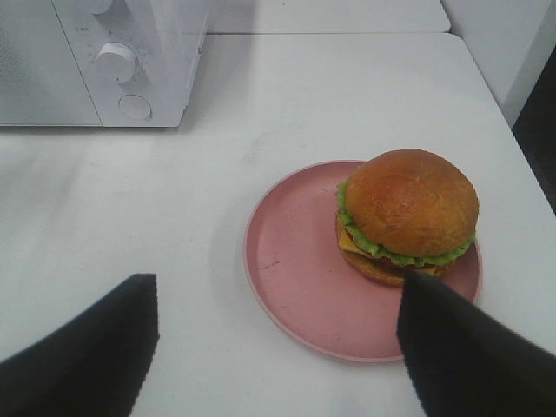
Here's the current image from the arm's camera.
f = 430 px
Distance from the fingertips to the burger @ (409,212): 22.9 centimetres.
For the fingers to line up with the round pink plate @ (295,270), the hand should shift 2.1 centimetres to the right.
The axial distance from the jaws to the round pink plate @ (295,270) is 24.6 centimetres.
